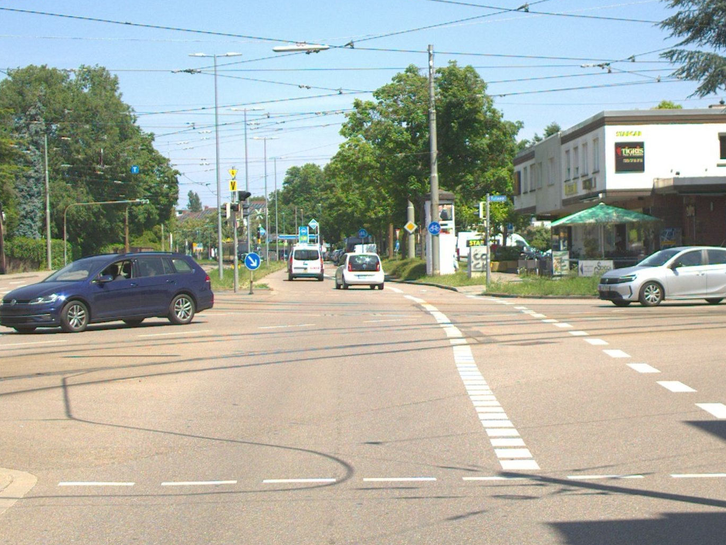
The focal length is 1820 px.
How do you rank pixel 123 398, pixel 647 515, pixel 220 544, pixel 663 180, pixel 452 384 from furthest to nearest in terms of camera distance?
pixel 663 180
pixel 452 384
pixel 123 398
pixel 647 515
pixel 220 544

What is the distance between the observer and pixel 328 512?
1058 centimetres

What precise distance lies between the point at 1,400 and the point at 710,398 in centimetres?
710

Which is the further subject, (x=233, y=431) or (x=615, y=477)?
(x=233, y=431)

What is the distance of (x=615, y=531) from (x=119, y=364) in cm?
1480

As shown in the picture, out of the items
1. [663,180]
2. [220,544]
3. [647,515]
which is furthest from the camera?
[663,180]

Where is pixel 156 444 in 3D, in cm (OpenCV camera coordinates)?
(-163, 135, 1439)

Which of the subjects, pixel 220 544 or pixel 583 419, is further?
pixel 583 419

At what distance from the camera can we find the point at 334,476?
1219cm

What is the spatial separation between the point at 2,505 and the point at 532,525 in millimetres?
3256

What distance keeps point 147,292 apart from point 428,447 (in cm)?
2202

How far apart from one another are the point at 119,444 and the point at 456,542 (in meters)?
5.39

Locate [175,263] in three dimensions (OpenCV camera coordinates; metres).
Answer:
(-3.82, -0.19, 37.20)

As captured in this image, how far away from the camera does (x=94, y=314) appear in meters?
34.5

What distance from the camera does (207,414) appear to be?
16.6 m

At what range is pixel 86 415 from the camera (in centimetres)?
1658

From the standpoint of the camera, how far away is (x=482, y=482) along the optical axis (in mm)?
11834

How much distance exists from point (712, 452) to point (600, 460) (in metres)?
0.98

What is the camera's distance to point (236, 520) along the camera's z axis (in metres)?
10.3

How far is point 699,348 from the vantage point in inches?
1014

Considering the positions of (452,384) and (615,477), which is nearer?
(615,477)

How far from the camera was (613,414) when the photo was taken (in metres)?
16.4

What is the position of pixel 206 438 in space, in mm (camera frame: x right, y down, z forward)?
(-1273, 1335, 14785)
